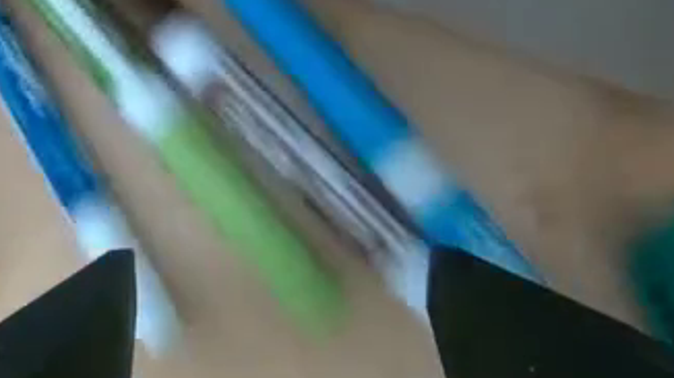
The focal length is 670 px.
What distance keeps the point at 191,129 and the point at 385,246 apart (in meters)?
0.04

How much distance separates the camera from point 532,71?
13.3 cm

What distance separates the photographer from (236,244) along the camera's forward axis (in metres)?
0.13

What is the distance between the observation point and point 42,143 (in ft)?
0.42

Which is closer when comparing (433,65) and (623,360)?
(623,360)

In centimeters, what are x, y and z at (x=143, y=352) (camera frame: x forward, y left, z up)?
(12.9, 3.8, -3.2)

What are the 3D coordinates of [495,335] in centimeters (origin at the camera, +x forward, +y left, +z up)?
(9.0, -1.9, -1.8)

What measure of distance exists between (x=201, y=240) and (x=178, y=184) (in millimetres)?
12

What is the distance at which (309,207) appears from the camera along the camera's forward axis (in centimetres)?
13.1

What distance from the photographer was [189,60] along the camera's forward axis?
0.13 m

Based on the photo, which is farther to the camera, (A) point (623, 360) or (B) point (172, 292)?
(B) point (172, 292)

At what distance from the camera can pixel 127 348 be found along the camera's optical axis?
94 mm

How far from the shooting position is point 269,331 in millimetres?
129

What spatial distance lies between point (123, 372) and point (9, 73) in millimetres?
72

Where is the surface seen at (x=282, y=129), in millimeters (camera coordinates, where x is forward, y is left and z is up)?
(130, 11, 12)

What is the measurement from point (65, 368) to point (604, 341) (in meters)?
0.06

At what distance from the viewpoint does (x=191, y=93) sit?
13.1 cm

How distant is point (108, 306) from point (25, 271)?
5.8 centimetres

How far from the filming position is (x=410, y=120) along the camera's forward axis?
132 mm

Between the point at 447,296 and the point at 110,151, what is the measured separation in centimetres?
7.2

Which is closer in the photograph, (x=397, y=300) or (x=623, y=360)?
(x=623, y=360)
